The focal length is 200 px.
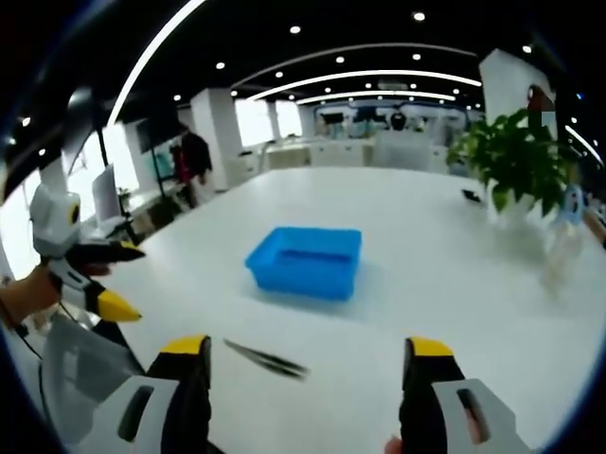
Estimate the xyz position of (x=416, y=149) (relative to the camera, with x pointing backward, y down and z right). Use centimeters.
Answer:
(-123.3, -69.2, 83.0)

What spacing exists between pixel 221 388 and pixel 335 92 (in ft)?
20.778

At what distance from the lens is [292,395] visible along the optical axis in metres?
0.170

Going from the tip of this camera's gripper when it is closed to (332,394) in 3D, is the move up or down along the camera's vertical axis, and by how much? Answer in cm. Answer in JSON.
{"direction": "down", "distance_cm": 10.0}

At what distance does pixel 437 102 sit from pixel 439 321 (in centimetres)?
600.4

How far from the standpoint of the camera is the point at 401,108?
12.814ft

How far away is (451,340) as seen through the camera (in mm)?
183

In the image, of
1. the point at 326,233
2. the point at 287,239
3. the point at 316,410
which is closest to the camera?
the point at 316,410

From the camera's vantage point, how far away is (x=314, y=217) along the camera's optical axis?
53.9 cm

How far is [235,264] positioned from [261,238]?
102 mm

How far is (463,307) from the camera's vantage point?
21.7 cm

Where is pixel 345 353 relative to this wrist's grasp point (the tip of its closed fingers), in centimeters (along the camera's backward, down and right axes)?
(-8.4, 7.0, 4.3)

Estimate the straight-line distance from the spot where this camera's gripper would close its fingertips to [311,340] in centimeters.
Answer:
12.3

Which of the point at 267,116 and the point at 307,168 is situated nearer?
the point at 307,168

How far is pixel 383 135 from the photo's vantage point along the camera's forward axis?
1334 millimetres

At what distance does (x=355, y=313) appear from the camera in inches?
10.17

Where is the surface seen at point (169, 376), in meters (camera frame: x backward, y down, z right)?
(-0.073, 0.075, -0.076)

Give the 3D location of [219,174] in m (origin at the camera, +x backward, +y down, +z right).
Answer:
(-3.692, -1.383, -1.774)

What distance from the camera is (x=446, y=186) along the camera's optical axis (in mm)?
649

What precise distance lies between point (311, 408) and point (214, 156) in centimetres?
425.9

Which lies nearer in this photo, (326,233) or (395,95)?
(326,233)

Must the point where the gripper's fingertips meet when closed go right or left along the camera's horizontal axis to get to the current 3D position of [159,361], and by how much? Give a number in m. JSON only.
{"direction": "left", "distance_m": 0.095}

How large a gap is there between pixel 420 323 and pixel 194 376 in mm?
258

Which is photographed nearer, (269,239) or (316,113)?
(269,239)

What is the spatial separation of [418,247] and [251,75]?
4.421 meters

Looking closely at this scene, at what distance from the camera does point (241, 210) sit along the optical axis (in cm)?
67.0

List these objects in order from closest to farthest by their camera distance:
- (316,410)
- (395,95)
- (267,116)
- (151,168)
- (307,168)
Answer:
(316,410) < (307,168) < (151,168) < (395,95) < (267,116)
